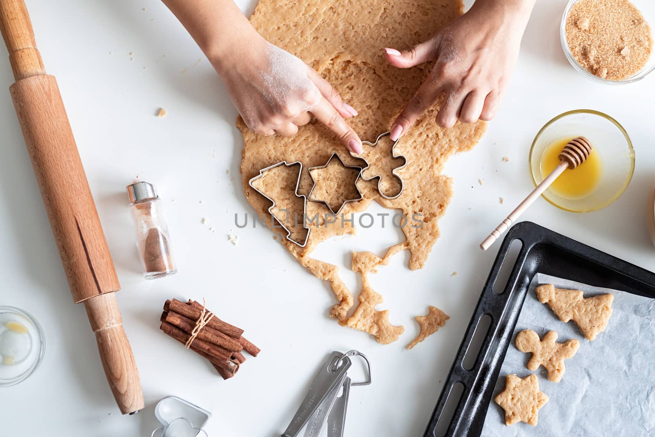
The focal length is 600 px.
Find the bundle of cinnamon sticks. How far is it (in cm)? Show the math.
Pixel: (208, 337)
Edges: (163, 307), (244, 360)
Apparent span = √((244 - 163)² + (360 - 307)²) = 97 px
Real span ≈ 9.5 cm
Depth = focal length · real span / apparent span = 600 · 9.5 / 97 = 58.8 cm
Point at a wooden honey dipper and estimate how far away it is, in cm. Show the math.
Pixel: (565, 161)
Edges: (481, 248), (588, 139)
Apparent span = √((588 - 481)² + (248 - 139)²) = 153 px
Real span ≈ 14.9 cm
Depth = focal length · real span / apparent span = 600 · 14.9 / 153 = 58.4 cm
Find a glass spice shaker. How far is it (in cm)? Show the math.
Pixel: (150, 231)
Edges: (139, 182), (162, 277)
Apparent span = √((162 - 139)² + (277 - 182)²) = 98 px
Real span ≈ 9.7 cm
Depth = focal length · real span / apparent span = 600 · 9.7 / 98 = 59.4 cm
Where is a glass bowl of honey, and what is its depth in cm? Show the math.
Pixel: (590, 172)
Edges: (542, 127), (624, 190)
Apparent span = √((624 - 542)² + (190 - 127)²) = 103 px
Real span ≈ 10.5 cm
Depth = focal length · real span / apparent span = 600 · 10.5 / 103 = 61.2 cm
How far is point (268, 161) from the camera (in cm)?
60.8
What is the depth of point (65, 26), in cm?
61.9
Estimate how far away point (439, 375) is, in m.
0.604
